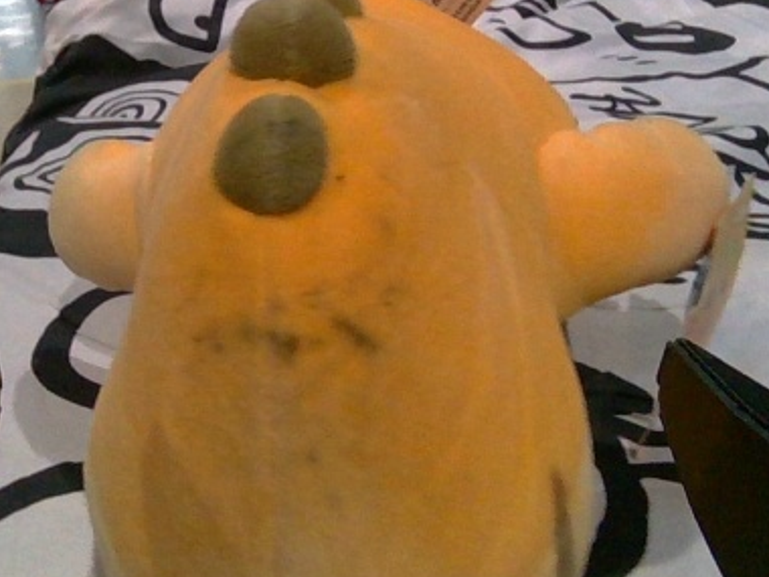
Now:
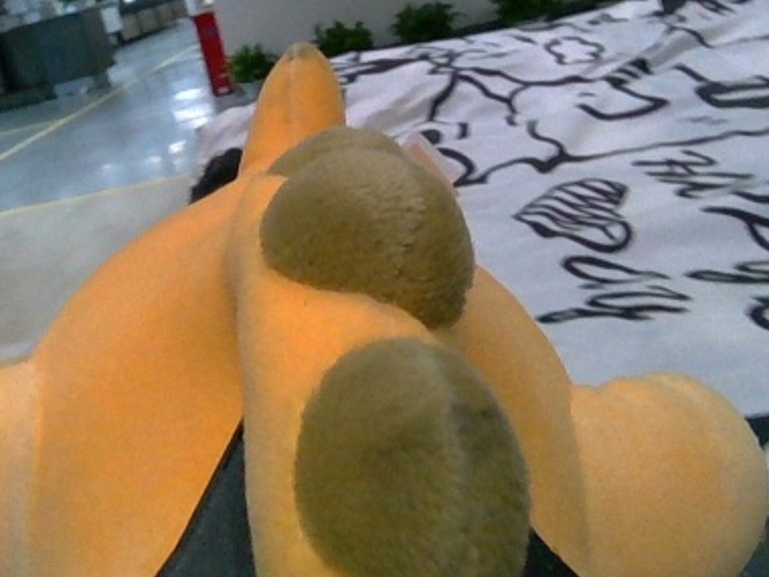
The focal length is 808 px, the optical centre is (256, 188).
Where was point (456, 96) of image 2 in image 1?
hidden
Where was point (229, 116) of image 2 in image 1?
[87, 0]
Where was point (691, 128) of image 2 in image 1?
[620, 66]
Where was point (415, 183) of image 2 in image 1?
moved
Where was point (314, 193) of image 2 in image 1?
moved
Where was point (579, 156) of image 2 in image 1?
hidden
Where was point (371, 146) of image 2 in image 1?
moved
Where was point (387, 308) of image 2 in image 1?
moved
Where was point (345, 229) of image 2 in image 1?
moved
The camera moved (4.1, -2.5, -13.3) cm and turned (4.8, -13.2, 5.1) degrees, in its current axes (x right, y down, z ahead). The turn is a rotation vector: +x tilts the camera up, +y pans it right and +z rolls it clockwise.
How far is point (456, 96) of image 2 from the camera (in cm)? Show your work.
Match in image 1: hidden, so can't triangulate
Estimated depth ≈ 89.1 cm
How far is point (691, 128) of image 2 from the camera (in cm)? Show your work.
Match in image 1: (620, 66)
Lens distortion: small
Corrected for the turn = (620, 66) rotated by (-4.8, 13.2, -5.1) degrees = (857, 77)
Parallax in x = 857 - 691 = 166 px
Pixels from centre = 857 - 256 = 601 px
Depth = (focal length × move right - pixels from centre × move ahead) / parallax = (808 × 4.1 - 601 × (-13.3)) / 166 = (3312.8 - (-7993.3)) / 166 = 11306.1 / 166 = 68.1 cm
